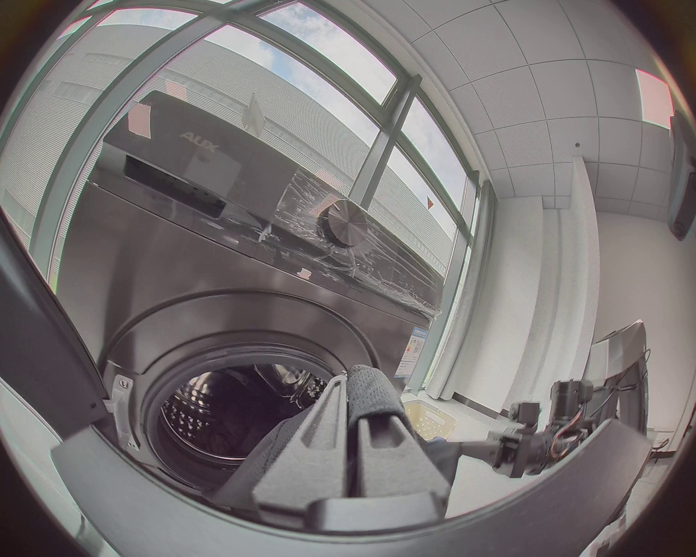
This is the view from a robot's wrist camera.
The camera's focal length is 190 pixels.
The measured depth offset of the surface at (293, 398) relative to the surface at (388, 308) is 10 in.
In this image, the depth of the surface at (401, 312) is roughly 13 in.
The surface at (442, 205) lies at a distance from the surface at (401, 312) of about 75 in.
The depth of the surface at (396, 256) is 12 in.
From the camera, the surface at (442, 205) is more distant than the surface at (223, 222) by 64 in.
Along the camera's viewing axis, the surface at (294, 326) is 9 in out.
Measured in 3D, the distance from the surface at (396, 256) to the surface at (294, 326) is 7 in.
